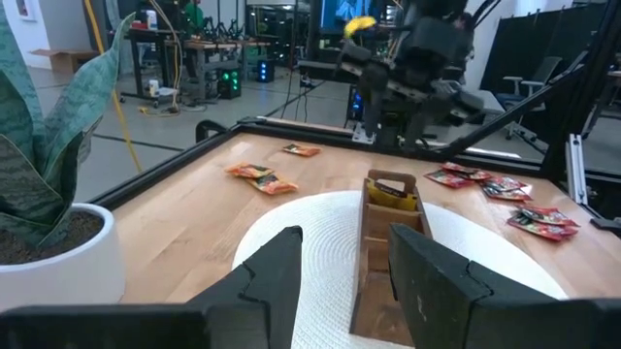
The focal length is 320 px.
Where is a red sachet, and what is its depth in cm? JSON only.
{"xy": [441, 175], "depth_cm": 62.8}
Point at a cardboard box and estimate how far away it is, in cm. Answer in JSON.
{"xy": [68, 59], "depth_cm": 394.6}
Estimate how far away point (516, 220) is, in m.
0.487
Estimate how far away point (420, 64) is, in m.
0.364
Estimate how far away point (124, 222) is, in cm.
40.9
